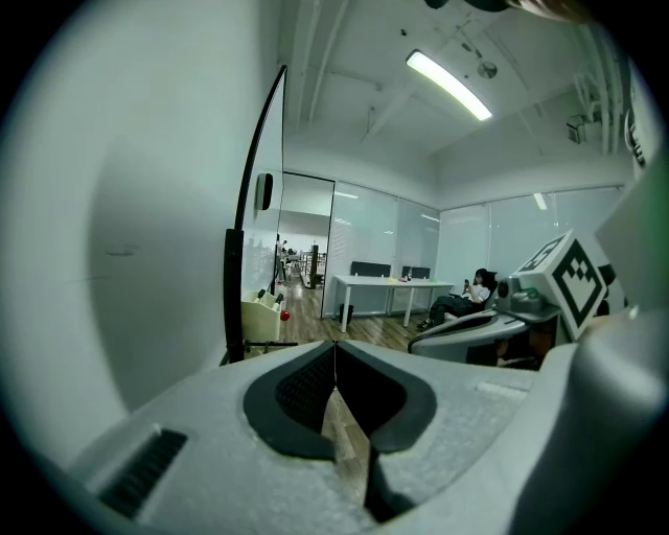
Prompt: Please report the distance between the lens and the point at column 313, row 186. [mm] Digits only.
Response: 2675

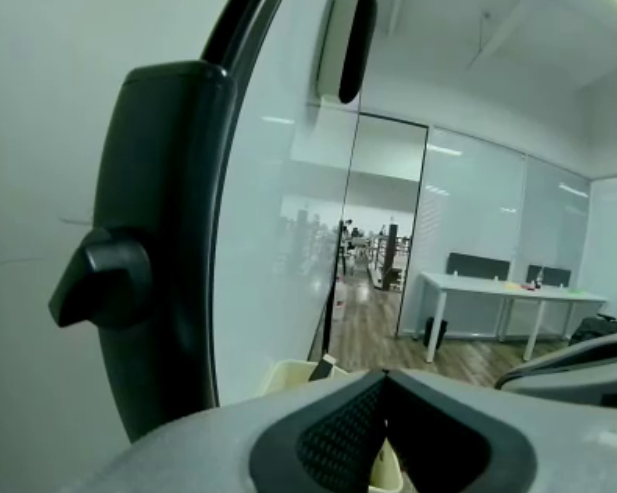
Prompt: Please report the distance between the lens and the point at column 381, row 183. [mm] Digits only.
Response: 2864

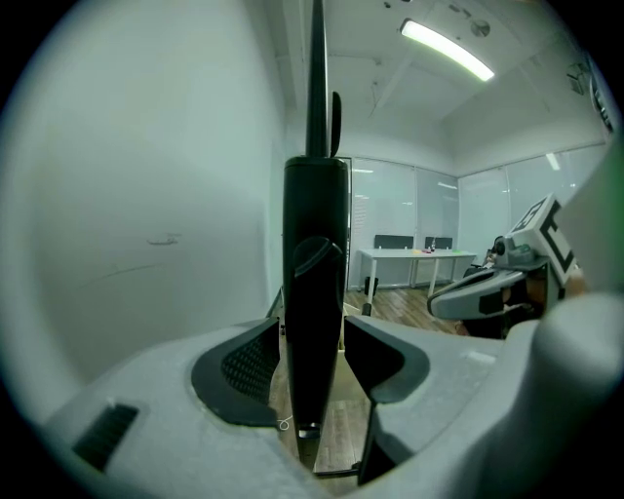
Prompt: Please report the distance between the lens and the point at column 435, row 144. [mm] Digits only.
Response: 2305

